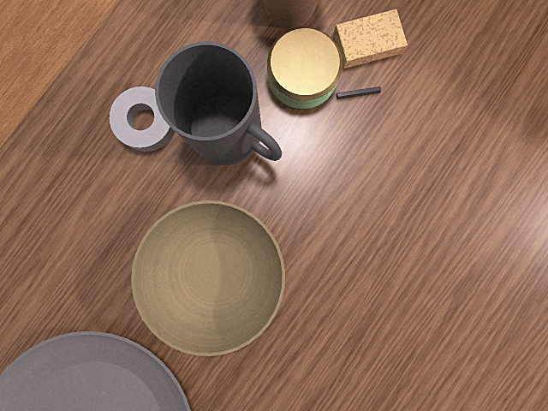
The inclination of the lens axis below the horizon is 86 deg.
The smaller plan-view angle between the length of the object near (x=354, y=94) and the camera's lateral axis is 9 deg.
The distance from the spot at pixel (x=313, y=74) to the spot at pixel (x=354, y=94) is 6 centimeters.
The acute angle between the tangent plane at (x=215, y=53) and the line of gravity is 0 deg.
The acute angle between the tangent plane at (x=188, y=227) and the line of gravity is 47 deg.
